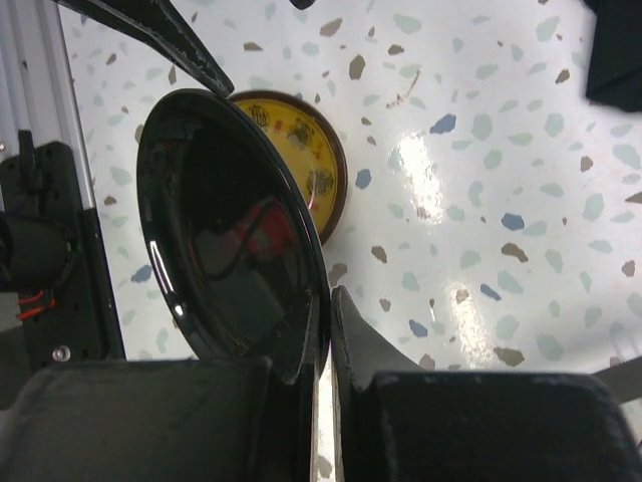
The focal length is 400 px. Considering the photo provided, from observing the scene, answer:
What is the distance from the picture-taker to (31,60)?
1.221 ft

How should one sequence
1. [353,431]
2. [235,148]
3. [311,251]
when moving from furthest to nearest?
[235,148]
[311,251]
[353,431]

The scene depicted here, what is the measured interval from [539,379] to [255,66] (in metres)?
0.35

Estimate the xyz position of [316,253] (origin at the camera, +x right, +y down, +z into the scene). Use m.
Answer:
(-0.004, 0.002, 0.133)

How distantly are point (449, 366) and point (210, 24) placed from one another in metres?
0.35

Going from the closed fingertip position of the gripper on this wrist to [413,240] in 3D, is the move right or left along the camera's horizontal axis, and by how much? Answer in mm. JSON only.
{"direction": "right", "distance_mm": 65}

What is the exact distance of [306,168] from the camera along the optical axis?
0.31 metres

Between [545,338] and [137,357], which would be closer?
[545,338]

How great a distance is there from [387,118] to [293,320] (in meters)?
0.24

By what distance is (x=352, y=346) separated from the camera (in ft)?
0.29

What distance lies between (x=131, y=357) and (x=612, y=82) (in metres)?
0.42

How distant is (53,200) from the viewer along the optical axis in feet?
1.13

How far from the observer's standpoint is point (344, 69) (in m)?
0.32

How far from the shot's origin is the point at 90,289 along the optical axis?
33.0 cm

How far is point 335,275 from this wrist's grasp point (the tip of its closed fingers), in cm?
15.6

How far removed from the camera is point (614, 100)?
274 millimetres

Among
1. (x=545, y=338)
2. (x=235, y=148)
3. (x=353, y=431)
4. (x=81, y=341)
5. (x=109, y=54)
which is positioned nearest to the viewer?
(x=353, y=431)

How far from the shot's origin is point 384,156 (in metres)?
0.31

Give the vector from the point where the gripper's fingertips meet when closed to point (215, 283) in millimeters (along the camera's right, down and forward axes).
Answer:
(-59, 2, 62)

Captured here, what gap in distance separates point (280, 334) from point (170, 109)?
13.4 centimetres

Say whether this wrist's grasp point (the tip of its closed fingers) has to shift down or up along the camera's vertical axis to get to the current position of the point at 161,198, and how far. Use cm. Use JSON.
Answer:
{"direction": "up", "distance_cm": 4.5}

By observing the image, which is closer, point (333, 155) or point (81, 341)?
point (333, 155)

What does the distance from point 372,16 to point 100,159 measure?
0.27 meters

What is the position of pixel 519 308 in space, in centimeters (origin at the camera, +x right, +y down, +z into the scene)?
(13.5, 4.4, 28.0)

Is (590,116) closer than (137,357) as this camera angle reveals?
Yes

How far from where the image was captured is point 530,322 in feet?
0.91

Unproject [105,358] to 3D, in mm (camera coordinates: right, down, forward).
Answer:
(-186, 93, 327)
